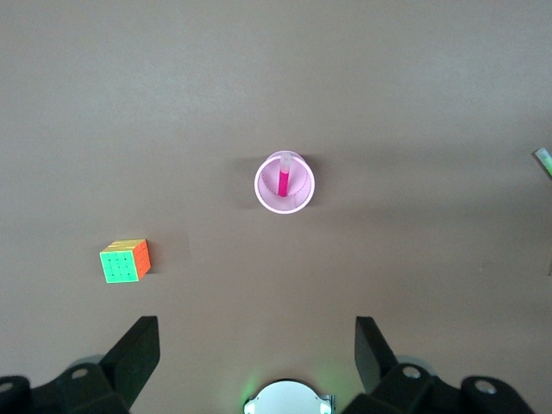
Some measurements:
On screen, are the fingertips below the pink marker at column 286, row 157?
Yes.
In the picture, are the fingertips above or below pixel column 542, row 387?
Above.
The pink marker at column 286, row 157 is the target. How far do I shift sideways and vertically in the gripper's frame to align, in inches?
Right: 0.9in, up: 4.4in.
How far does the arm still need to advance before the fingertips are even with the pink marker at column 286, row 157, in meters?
0.332m.
